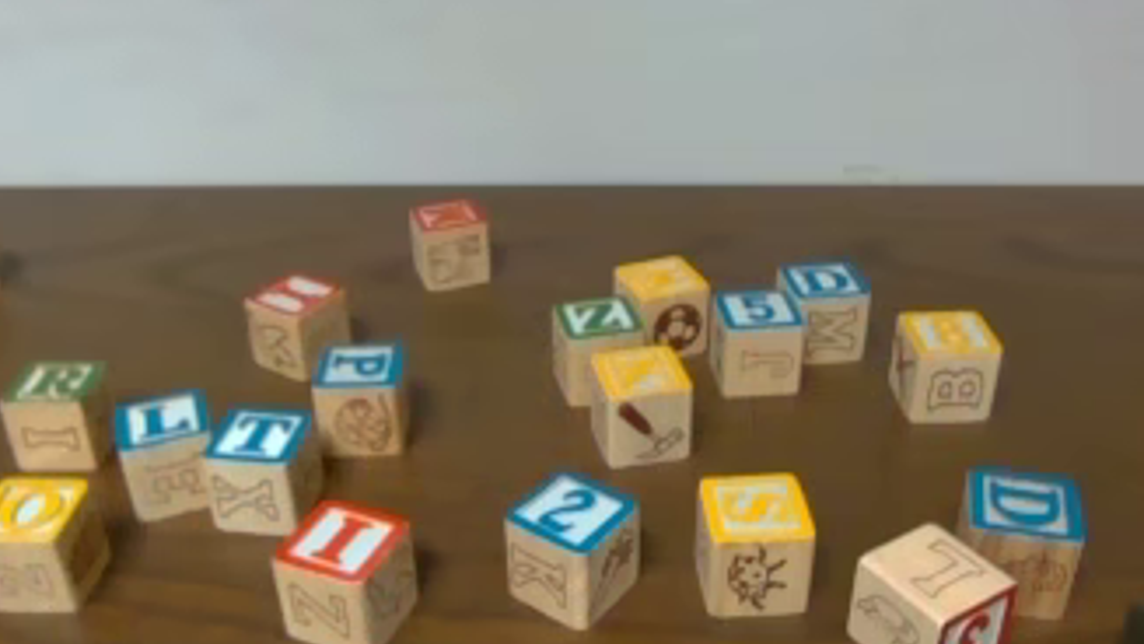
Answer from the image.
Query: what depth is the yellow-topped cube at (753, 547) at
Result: 0.322 metres
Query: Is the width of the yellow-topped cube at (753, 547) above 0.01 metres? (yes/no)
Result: Yes
